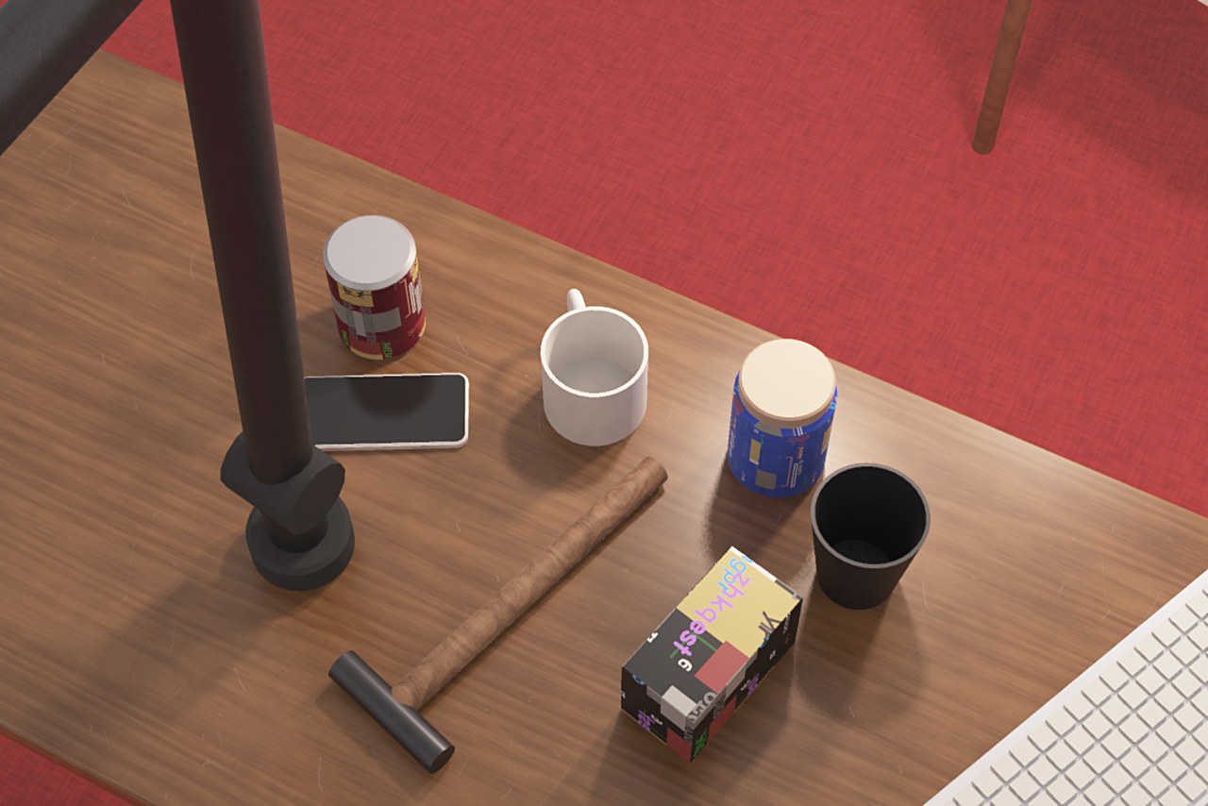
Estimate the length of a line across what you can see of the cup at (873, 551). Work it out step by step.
True size ≈ 11.0 cm
Edge pixels: (865, 462), (879, 603)
Size in pixels = √((879 − 865)² + (603 − 462)²) = 142 px
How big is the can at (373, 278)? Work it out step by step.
True size ≈ 12.4 cm
Edge pixels: (363, 216), (387, 359)
Size in pixels = √((387 − 363)² + (359 − 216)²) = 145 px
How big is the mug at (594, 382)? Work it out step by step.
True size ≈ 11.1 cm
Edge pixels: (594, 307), (594, 444)
Size in pixels = 444 − 307 = 137 px
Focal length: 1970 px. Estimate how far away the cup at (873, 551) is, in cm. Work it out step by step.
Depth = focal length × true size ÷ size in pixels = 1970 × 11.0 ÷ 142 = 152.6 cm
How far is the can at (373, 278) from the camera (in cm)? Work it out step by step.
Depth = focal length × true size ÷ size in pixels = 1970 × 12.4 ÷ 145 = 168.5 cm
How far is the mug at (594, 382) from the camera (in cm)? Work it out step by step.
Depth = focal length × true size ÷ size in pixels = 1970 × 11.1 ÷ 137 = 159.6 cm
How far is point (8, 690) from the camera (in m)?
1.495
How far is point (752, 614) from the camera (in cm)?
143.9
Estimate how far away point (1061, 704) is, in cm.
147.2
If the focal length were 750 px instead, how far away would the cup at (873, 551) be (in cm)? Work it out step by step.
Depth = focal length × true size ÷ size in pixels = 750 × 11.0 ÷ 142 = 58.1 cm
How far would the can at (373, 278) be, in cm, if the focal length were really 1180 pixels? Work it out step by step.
Depth = focal length × true size ÷ size in pixels = 1180 × 12.4 ÷ 145 = 100.9 cm
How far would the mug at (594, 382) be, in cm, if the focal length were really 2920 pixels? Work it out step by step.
Depth = focal length × true size ÷ size in pixels = 2920 × 11.1 ÷ 137 = 236.6 cm
